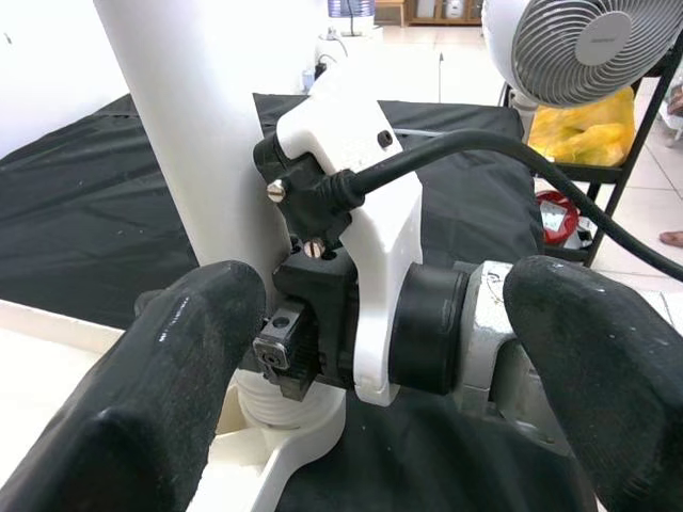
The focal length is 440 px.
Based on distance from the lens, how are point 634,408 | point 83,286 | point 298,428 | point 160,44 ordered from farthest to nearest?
point 83,286
point 298,428
point 160,44
point 634,408

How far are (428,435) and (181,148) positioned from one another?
0.660 feet

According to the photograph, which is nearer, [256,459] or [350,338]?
[350,338]

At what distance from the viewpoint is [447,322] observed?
0.145 meters

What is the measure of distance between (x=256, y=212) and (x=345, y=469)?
0.160m

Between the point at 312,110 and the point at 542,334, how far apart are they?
0.085 m

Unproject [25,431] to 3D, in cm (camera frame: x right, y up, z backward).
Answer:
(-19.0, -10.6, -25.2)

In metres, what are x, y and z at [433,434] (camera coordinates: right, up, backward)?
(0.050, -0.104, -0.245)

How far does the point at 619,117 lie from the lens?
2.836 ft

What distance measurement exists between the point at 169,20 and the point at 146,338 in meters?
0.097

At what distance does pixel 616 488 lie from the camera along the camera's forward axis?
2.55 inches

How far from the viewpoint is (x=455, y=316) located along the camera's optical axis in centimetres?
14.7

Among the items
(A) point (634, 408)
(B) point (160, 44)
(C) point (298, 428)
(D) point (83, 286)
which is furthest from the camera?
(D) point (83, 286)

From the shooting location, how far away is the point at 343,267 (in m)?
0.149

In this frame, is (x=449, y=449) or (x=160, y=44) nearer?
(x=160, y=44)

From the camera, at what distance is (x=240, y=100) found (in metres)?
0.139

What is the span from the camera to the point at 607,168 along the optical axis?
34.84 inches

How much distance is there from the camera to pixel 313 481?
0.764ft

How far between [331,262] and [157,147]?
0.069 meters

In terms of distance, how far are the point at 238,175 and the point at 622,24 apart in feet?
1.788

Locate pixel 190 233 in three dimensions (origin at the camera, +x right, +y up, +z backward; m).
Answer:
(-0.057, 0.007, -0.158)

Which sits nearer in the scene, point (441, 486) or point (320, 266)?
point (320, 266)

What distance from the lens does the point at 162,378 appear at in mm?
61
